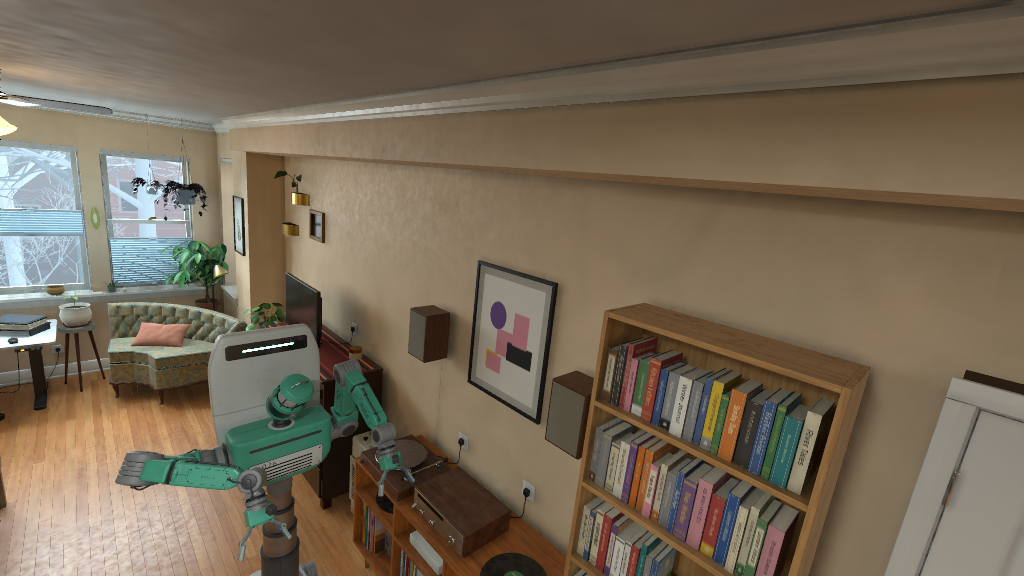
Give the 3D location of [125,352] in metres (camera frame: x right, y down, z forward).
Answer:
(-3.627, 0.605, 4.180)

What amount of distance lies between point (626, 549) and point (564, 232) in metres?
1.227

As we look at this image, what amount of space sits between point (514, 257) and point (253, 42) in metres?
1.302

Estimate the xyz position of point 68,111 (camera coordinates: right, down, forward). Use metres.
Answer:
(-4.166, -1.658, 4.184)

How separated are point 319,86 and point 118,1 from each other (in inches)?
34.46

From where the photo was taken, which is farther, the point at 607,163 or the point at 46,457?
the point at 46,457

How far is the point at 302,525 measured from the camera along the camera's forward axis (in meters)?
3.012

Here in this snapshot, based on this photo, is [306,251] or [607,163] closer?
[607,163]

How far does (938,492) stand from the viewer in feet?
3.440

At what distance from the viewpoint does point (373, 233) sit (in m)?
3.225

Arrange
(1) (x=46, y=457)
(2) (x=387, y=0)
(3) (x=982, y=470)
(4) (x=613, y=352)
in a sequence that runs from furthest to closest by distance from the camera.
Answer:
(1) (x=46, y=457), (4) (x=613, y=352), (3) (x=982, y=470), (2) (x=387, y=0)

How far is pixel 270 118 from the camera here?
3.136 metres

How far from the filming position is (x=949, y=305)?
1094 millimetres

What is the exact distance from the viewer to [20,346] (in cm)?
372.5

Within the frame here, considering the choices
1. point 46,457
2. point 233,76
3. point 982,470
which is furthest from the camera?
point 46,457

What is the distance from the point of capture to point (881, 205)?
3.843 feet

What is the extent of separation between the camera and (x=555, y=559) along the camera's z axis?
6.661 ft

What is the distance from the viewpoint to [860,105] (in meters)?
0.820

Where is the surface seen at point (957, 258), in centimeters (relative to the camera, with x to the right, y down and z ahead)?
(107.8, -7.1, 107.7)

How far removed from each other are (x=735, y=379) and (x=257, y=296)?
4.630 meters

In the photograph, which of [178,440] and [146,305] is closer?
[178,440]

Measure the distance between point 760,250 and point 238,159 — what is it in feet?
15.676

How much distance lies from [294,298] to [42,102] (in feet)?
5.901
